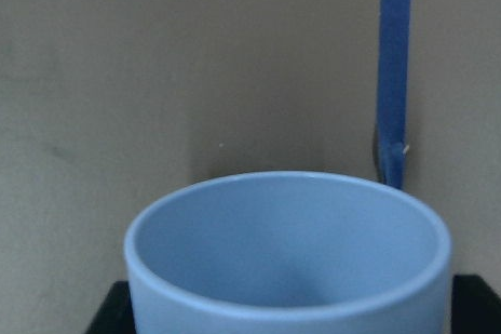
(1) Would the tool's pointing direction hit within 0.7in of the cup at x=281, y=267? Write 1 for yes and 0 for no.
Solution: 1
